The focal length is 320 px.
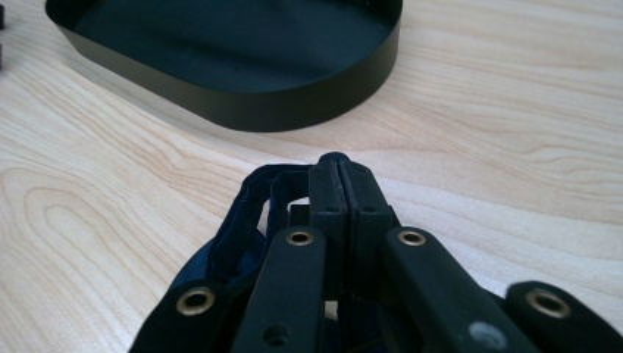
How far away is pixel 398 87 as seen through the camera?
18.9 cm

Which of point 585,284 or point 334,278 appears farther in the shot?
point 585,284

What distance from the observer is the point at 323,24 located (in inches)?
9.15

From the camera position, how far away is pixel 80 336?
0.13 m

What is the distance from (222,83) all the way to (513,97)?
6.82 inches

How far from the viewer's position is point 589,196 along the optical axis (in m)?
0.14

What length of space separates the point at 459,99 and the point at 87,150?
219mm

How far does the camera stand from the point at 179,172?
17.2 cm

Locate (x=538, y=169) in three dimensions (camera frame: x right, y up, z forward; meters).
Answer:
(0.105, 0.003, 0.147)

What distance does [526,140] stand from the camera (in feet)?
0.52

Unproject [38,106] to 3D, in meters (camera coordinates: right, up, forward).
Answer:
(-0.191, 0.049, 0.223)

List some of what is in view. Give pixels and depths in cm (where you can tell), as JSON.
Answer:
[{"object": "tray", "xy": [257, 111], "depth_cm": 16.6}, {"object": "dark blue band", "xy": [243, 227]}]

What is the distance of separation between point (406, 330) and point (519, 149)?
0.420 ft

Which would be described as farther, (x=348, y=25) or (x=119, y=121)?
(x=348, y=25)

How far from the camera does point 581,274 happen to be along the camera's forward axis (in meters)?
0.12

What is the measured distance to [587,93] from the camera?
16.9cm

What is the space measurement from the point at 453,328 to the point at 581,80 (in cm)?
19.6

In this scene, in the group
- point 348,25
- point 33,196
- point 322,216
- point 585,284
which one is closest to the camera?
point 322,216
